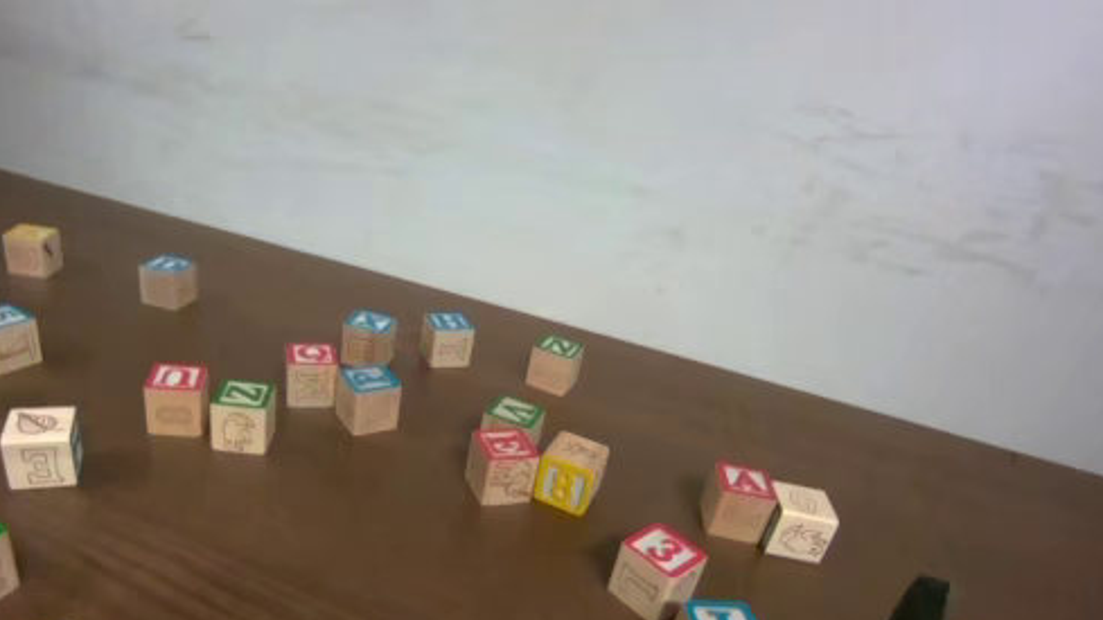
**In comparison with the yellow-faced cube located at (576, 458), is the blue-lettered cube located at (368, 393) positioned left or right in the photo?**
left

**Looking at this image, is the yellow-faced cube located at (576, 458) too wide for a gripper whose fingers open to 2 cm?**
yes

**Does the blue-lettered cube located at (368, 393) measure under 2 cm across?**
no

